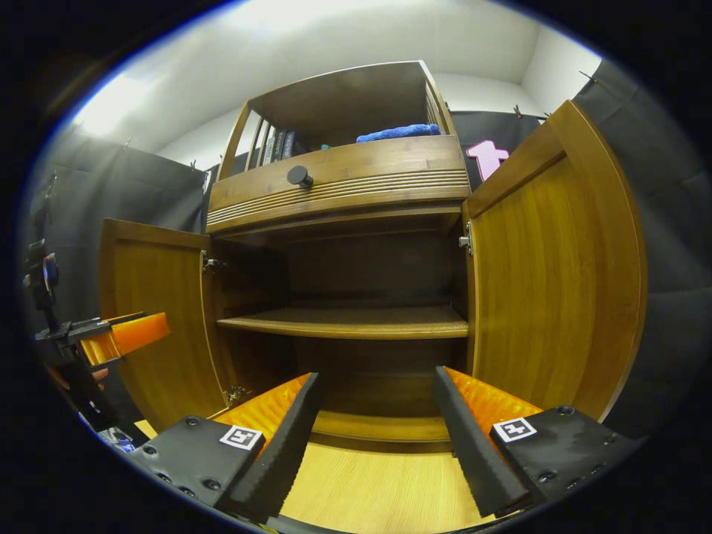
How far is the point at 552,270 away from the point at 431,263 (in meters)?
0.61

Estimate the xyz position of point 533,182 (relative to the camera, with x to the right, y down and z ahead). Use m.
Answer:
(0.138, -0.078, 0.136)

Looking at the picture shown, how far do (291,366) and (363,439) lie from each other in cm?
45.4

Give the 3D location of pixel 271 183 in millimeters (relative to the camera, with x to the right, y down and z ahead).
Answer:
(-181, -201, 454)

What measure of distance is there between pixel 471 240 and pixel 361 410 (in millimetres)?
540

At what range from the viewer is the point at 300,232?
559 mm

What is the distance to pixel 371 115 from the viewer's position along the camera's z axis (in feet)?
2.25

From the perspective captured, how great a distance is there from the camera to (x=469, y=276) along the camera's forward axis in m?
0.34

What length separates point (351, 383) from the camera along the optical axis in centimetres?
69.9

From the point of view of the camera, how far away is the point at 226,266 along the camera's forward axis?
0.54 m

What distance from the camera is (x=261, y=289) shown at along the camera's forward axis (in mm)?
684

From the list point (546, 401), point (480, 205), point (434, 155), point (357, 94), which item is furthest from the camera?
point (357, 94)

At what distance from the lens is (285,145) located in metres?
0.68

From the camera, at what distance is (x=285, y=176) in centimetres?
44.7

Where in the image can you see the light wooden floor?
(376, 490)

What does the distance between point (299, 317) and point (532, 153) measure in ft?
1.90

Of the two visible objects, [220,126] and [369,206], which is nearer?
[369,206]

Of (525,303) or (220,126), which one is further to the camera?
(220,126)
